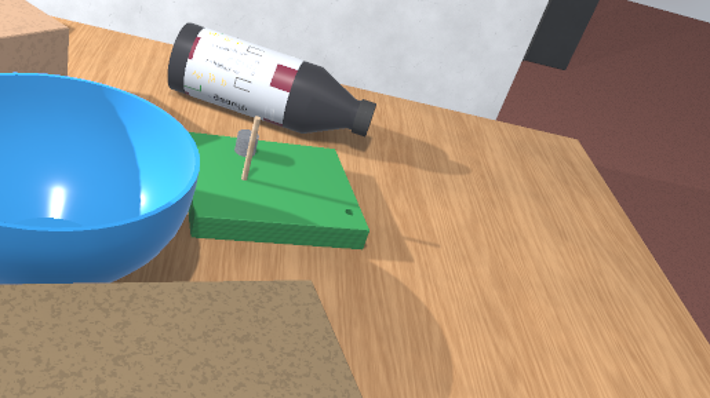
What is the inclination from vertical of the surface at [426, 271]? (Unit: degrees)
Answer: 90 degrees
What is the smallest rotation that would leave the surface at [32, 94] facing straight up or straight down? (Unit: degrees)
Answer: 86 degrees
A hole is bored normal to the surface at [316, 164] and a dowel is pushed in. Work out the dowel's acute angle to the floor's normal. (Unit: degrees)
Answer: 0 degrees
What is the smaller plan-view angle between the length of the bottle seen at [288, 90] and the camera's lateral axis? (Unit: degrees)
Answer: 10 degrees
